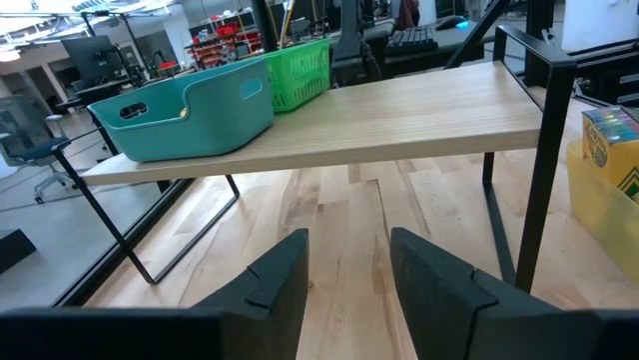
offset from gripper axis to the teal bin near <223, 94>: 9 centimetres left, then 3 centimetres up
end effector tip to the yellow bin near <604, 209> distance: 26 centimetres
depth at the teal bin near <223, 94>: 25 centimetres
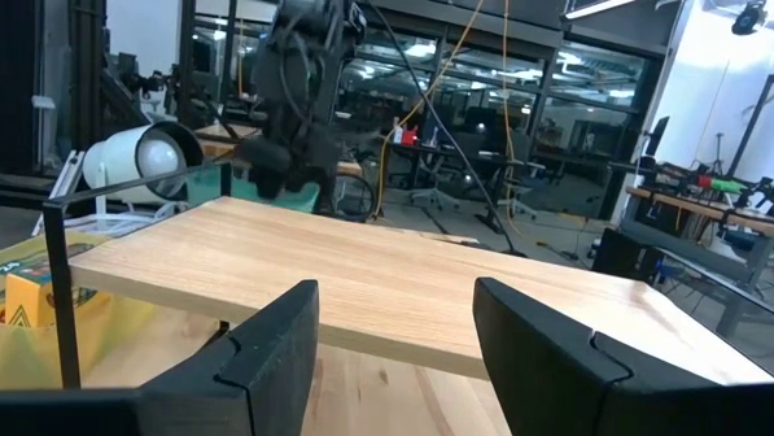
end effector tip to the wooden board near <217, 260> distance: 19 centimetres
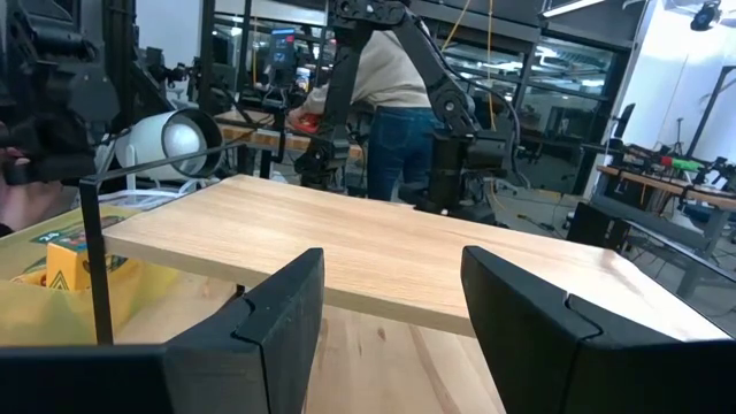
end effector tip to the wooden board near <231, 231> distance: 19 centimetres
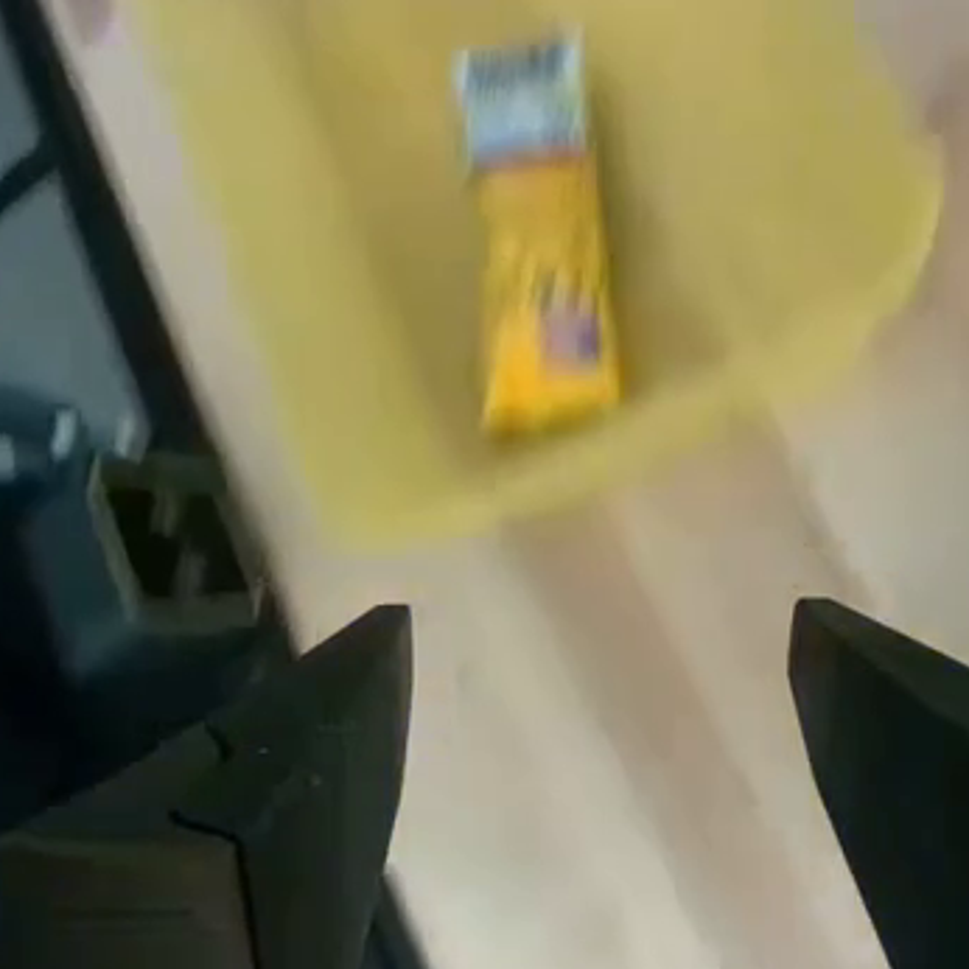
end effector tip to the yellow packet near <550, 326> distance: 13 centimetres
